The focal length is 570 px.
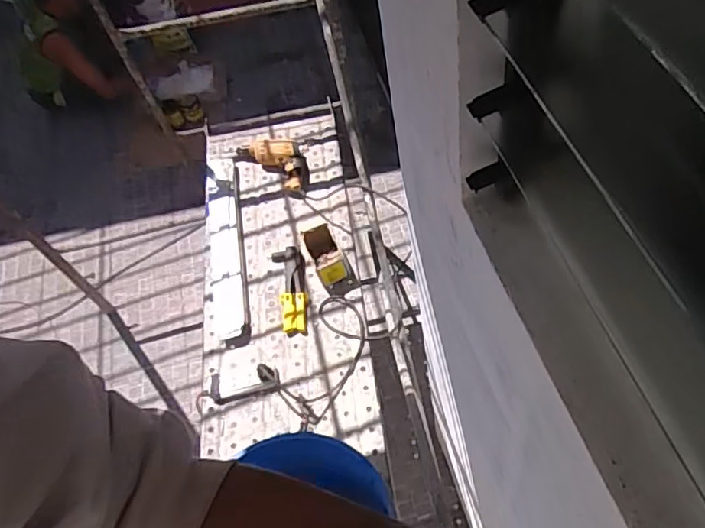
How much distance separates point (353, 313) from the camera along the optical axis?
1538 millimetres

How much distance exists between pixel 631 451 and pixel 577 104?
27.3 centimetres

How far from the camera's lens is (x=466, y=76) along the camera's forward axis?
0.447 metres

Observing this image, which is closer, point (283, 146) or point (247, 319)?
point (247, 319)

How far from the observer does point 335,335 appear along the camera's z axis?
4.941 ft

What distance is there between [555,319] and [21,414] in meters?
0.379

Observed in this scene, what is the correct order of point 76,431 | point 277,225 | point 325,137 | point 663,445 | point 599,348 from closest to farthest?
point 76,431, point 663,445, point 599,348, point 277,225, point 325,137

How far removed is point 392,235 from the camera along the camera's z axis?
9.271 ft

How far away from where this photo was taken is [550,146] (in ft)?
1.532

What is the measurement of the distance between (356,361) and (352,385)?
62 millimetres

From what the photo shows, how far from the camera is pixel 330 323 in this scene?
1527 mm

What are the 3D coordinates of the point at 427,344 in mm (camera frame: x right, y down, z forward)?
(310, 324, 2301)

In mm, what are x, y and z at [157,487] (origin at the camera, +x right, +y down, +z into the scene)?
(-80, 94, 261)

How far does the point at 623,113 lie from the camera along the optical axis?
1.389 feet

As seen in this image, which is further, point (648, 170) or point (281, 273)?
point (281, 273)

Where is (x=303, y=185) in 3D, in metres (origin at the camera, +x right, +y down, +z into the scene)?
(-0.141, -0.244, 1.789)

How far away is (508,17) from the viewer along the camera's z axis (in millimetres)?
377

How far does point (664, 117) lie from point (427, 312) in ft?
7.080

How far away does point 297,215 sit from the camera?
1757mm

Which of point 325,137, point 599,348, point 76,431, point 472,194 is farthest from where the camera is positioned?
point 325,137

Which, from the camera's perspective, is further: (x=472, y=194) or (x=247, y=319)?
(x=247, y=319)

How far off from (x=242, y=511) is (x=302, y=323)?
4.136ft

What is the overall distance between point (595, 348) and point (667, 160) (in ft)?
0.546
